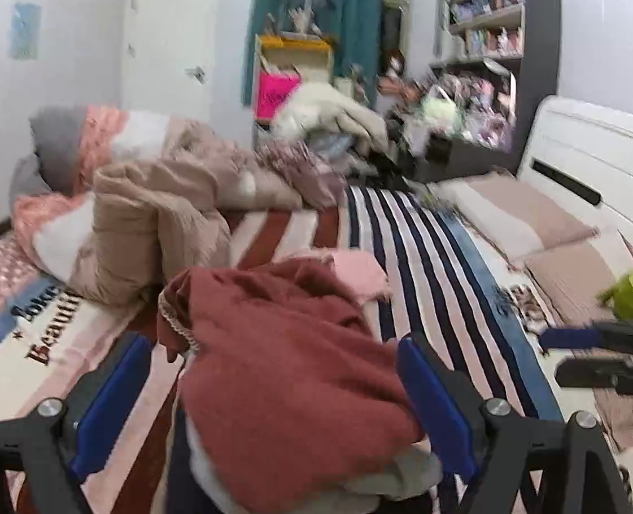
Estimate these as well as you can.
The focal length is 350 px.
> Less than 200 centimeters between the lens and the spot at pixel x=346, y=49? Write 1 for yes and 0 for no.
0
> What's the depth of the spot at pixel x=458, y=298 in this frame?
Depth: 80.1 centimeters.
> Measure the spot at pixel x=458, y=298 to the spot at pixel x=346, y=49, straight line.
That's roughly 248.4 centimeters.
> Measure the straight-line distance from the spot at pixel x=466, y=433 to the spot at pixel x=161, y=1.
The distance is about 350.1 centimeters.
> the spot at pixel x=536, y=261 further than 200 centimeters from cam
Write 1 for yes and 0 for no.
0
